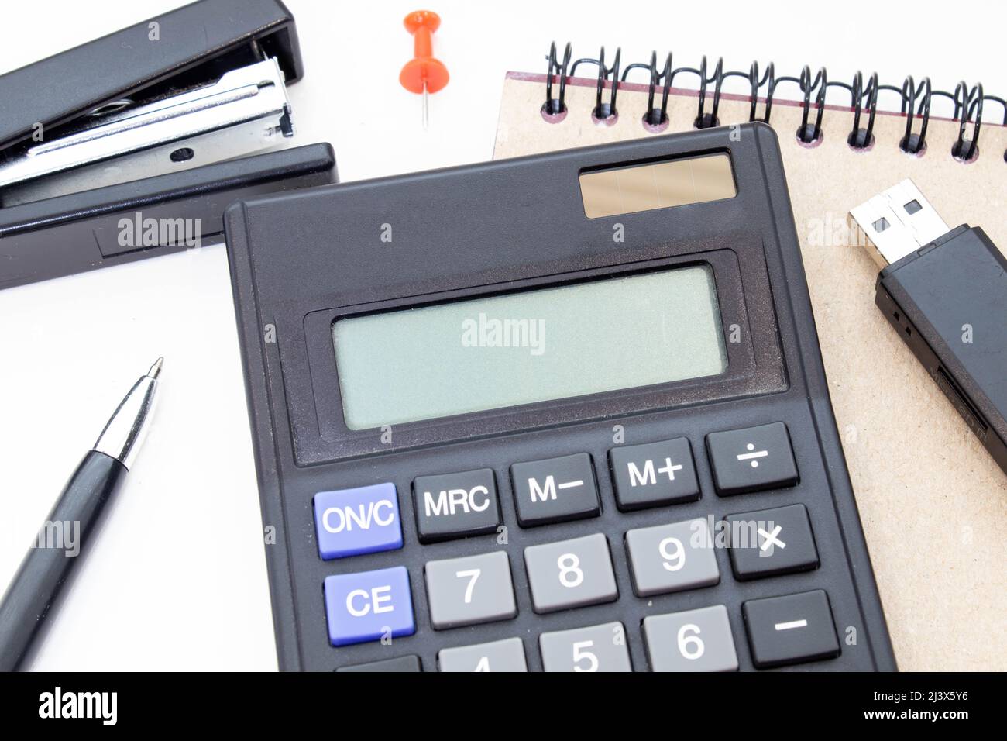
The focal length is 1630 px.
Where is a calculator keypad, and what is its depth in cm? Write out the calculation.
Pixel: (583, 560)
Edge pixels: (325, 560), (816, 556)
Size in pixels = sqrt((816 - 325)**2 + (560 - 556)**2) = 491 px
True size ~ 8.0 cm
Distance = focal length * true size / size in pixels = 1630 * 8.0 / 491 = 26.6 cm
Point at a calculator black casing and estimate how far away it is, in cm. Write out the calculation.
Pixel: (517, 254)
Edge pixels: (240, 335), (834, 421)
Size in pixels = sqrt((834 - 240)**2 + (421 - 335)**2) = 600 px
True size ~ 10.2 cm
Distance = focal length * true size / size in pixels = 1630 * 10.2 / 600 = 27.7 cm
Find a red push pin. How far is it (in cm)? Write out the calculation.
Pixel: (423, 59)
Edge pixels: (422, 10), (424, 128)
Size in pixels = sqrt((424 - 422)**2 + (128 - 10)**2) = 118 px
True size ~ 2.4 cm
Distance = focal length * true size / size in pixels = 1630 * 2.4 / 118 = 33.2 cm
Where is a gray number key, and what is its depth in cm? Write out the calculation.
Pixel: (691, 641)
Edge pixels: (644, 639), (733, 642)
Size in pixels = sqrt((733 - 644)**2 + (642 - 639)**2) = 89 px
True size ~ 1.4 cm
Distance = focal length * true size / size in pixels = 1630 * 1.4 / 89 = 25.6 cm
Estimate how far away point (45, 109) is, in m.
0.304
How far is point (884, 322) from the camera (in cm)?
30.3
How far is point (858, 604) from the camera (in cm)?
26.5
